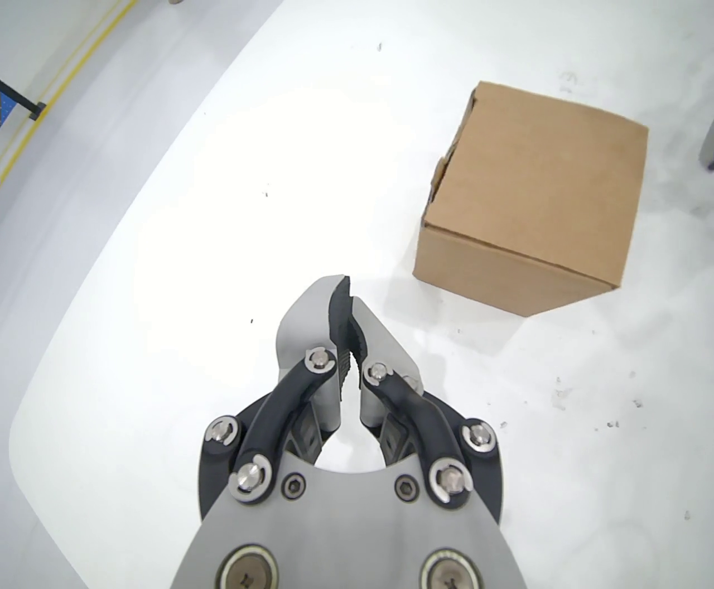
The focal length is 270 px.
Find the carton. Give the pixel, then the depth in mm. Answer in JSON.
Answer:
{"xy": [532, 203], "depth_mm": 106}

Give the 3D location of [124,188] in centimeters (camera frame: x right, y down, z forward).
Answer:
(-106.0, -53.2, 121.0)

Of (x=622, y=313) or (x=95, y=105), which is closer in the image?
(x=622, y=313)

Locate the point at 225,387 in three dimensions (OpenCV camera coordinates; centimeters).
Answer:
(-9.5, 6.8, 20.6)

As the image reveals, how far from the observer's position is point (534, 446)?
16.0 cm

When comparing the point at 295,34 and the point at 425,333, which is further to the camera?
the point at 295,34

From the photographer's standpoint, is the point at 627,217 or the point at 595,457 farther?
the point at 595,457

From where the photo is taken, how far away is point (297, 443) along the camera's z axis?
79mm

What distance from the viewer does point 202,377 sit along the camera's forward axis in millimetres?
211

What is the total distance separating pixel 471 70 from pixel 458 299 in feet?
0.661

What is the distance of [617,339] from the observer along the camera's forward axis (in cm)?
16.1

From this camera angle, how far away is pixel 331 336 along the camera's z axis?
9.2cm

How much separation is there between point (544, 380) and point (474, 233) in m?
0.123

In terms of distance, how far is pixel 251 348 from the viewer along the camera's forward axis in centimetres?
20.8

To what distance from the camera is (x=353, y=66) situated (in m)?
0.241

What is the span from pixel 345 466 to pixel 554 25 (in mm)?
408

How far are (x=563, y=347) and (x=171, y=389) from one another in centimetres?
29.2

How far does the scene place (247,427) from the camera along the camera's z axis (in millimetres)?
75
